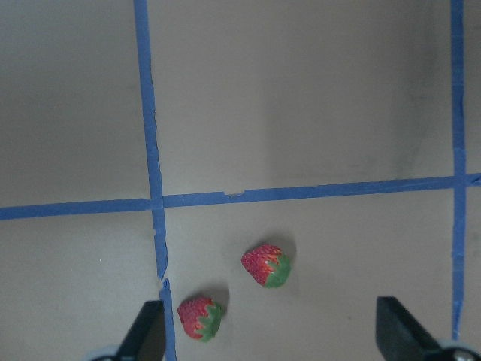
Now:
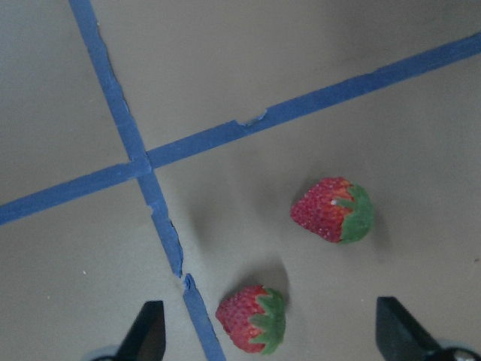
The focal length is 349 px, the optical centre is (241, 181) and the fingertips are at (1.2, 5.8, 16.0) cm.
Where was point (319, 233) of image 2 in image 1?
[253, 277]
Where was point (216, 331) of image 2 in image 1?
[174, 319]
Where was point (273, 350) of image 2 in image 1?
[207, 340]
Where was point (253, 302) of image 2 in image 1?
[203, 308]
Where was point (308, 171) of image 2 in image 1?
[260, 235]
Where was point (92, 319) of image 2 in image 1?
[97, 291]
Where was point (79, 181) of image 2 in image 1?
[114, 202]
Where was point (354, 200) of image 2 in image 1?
[278, 264]
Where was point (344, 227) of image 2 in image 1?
[268, 278]
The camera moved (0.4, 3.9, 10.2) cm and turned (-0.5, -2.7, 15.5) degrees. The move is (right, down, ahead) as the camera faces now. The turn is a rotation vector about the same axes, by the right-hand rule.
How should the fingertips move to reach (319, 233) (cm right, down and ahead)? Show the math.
Match in image 1: (253, 277)
Lens distortion: small
With the camera's turn undone = (253, 277) rotated by (0.5, 2.7, -15.5) degrees = (294, 265)
Shift in y = 265 - 233 = 32 px
Pixels from centre = 265 - 181 = 84 px
Depth = (focal length * move down - pixels from centre * move ahead) / shift = (349 * 3.9 - 84 * 10.2) / 32 = (1361.1 - 856.8) / 32 = 504.3 / 32 = 15.8 cm
Right of the camera = (x - centre x) * depth / focal length = (319 - 241) * 15.8 / 349 = 3.5 cm
Down from the camera = (y - centre y) * depth / focal length = (233 - 181) * 15.8 / 349 = 2.4 cm
From the fingertips = (right, down, depth) - fingertips = (3.5, 2.4, 15.8) - (1.2, 5.8, 16.0) = (2.3, -3.4, -0.2) cm
Is that point where the fingertips would close? no
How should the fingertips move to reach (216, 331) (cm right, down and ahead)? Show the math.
Match in image 1: (174, 319)
Lens distortion: small
With the camera's turn undone = (174, 319) rotated by (0.5, 2.7, -15.5) degrees = (229, 325)
Shift in x = 229 - 216 = 13 px
Pixels from centre = 229 - 241 = -12 px
Depth = (focal length * move right - pixels from centre * move ahead) / shift = (349 * 0.4 - (-12) * 10.2) / 13 = (139.6 - (-122.4)) / 13 = 262 / 13 = 20.2 cm
Right of the camera = (x - centre x) * depth / focal length = (216 - 241) * 20.2 / 349 = -1.4 cm
Down from the camera = (y - centre y) * depth / focal length = (331 - 181) * 20.2 / 349 = 8.7 cm
From the fingertips = (right, down, depth) - fingertips = (-1.4, 8.7, 20.2) - (1.2, 5.8, 16.0) = (-2.6, 2.9, 4.2) cm
Is that point where the fingertips would close? no
